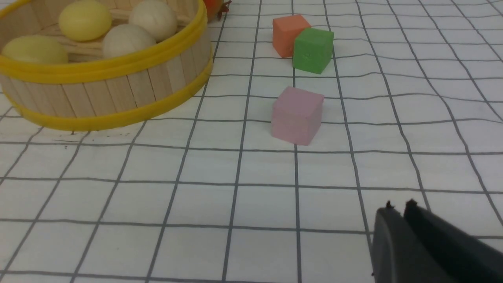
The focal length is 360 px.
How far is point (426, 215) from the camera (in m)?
0.10
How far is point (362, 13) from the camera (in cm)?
51.5
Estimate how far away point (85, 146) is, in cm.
33.2
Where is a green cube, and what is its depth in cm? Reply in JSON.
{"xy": [313, 45], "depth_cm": 38.7}
